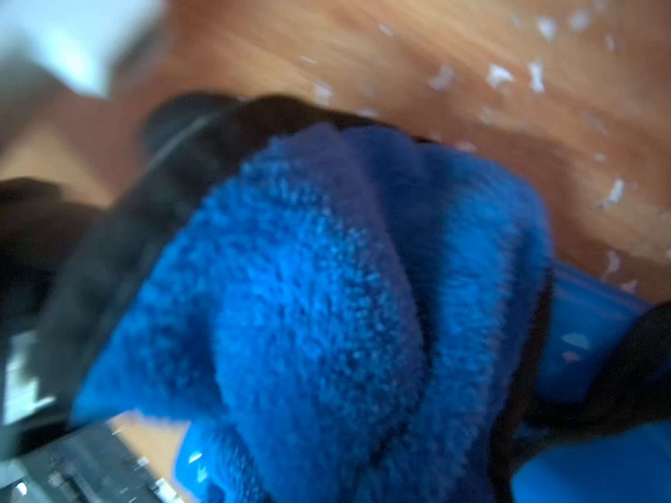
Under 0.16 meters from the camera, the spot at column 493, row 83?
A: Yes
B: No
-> A
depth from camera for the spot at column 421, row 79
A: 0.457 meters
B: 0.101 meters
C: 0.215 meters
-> B
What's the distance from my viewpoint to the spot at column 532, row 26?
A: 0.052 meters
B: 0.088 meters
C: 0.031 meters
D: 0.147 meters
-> B
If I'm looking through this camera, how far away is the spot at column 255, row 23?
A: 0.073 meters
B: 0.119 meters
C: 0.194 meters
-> B
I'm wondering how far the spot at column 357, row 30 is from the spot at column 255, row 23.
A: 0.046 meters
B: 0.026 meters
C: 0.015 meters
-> A
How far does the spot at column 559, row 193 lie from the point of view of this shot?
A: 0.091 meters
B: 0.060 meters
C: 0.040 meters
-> A
